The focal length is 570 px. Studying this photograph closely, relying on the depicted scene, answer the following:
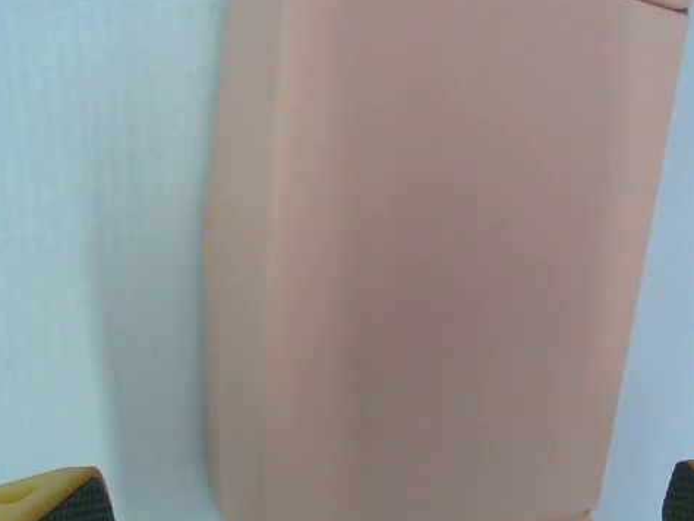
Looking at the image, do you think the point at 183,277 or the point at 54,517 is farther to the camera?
the point at 183,277

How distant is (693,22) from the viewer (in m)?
0.195

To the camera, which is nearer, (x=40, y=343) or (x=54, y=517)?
(x=54, y=517)

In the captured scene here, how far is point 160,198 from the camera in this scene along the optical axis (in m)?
0.139

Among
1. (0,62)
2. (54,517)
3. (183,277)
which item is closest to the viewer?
(54,517)

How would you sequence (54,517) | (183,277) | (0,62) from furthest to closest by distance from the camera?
(183,277), (0,62), (54,517)

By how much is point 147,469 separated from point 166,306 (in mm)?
44

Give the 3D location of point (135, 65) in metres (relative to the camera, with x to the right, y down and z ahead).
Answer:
(-0.047, -0.044, 0.132)

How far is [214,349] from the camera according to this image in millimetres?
147

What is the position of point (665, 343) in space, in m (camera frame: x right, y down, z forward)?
(0.130, 0.034, 0.223)

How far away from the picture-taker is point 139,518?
0.499 feet

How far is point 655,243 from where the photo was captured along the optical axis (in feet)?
0.687

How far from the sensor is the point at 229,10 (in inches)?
5.34

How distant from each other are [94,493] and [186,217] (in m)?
0.069

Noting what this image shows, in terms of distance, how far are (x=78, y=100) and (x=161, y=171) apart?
23mm

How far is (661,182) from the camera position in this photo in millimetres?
204

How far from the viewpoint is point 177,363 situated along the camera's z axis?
148mm

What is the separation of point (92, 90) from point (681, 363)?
0.236m

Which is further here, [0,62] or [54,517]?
[0,62]

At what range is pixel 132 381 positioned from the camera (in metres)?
0.145

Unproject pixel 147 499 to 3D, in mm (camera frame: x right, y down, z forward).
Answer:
(-53, 63, 152)

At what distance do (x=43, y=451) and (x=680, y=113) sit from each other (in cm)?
22.7
